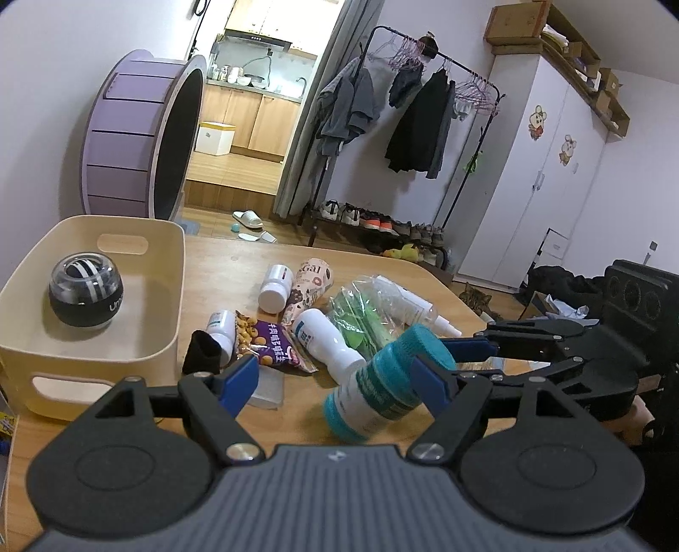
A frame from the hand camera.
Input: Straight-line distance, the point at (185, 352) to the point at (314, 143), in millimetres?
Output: 1829 millimetres
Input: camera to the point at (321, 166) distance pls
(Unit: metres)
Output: 1.867 metres
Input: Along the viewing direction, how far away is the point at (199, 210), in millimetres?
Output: 1886 millimetres
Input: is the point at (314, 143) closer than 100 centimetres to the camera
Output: no
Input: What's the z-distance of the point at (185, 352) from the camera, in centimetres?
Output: 24.0 centimetres
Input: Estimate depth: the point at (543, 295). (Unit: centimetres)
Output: 125.9 centimetres
